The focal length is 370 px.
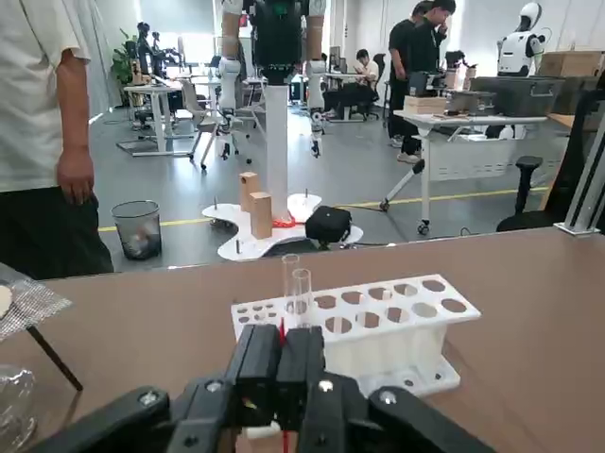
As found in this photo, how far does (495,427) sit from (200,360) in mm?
300

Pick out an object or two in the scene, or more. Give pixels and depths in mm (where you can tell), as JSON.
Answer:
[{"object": "person", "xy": [39, 142], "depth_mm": 952}, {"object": "rod", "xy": [281, 330]}, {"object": "white tube rack", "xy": [379, 327], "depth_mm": 312}]

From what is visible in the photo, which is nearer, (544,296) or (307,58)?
(544,296)

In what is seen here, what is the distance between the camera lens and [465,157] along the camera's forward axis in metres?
2.399

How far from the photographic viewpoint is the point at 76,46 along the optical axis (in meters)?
0.910

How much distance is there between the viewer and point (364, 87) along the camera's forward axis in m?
6.339

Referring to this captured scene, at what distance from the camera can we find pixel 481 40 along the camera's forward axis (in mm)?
5060

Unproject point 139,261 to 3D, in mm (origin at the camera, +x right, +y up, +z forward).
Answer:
(-946, -180, 2077)

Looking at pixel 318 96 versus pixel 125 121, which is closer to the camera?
pixel 318 96

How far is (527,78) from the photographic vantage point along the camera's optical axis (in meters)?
2.326

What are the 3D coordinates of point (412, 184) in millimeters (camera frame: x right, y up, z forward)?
(991, 425, 3382)

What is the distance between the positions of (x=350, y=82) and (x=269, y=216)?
16.779ft

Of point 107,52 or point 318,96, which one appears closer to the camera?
point 318,96

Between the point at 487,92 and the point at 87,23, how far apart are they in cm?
673.3

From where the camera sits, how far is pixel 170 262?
2070 millimetres

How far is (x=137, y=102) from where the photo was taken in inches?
235.32

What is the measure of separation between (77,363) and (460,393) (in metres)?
0.406

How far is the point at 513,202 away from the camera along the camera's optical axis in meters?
2.996
